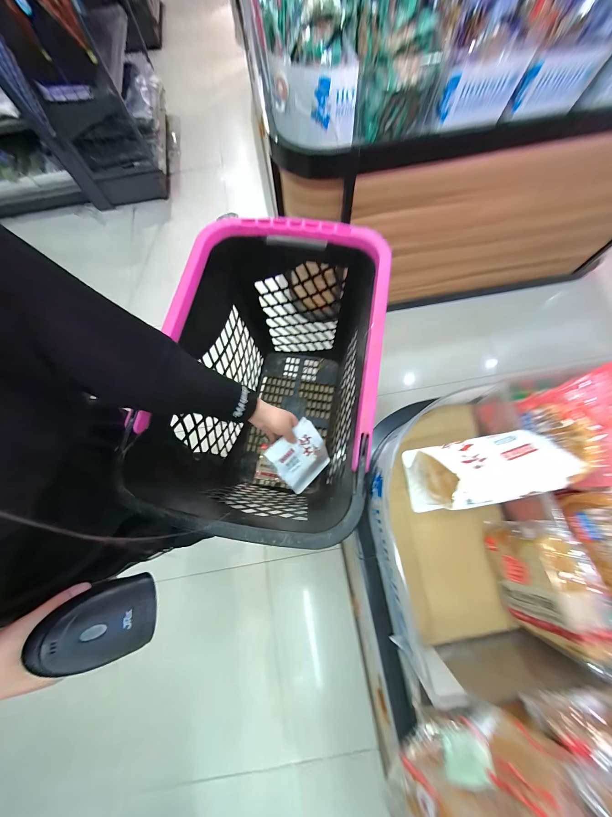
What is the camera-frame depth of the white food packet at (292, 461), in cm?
56.2
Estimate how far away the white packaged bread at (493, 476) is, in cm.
30.7
